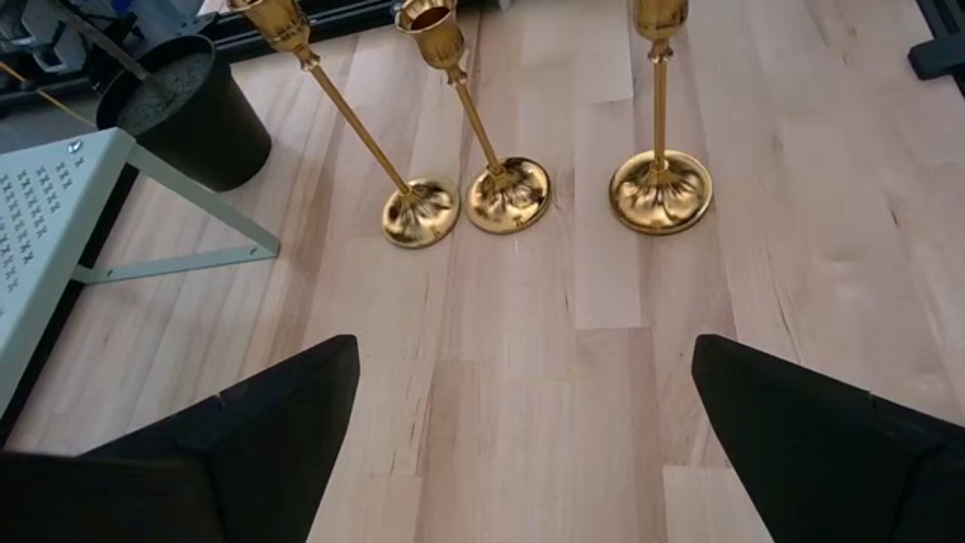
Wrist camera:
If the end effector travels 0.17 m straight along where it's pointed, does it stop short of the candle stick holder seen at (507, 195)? yes
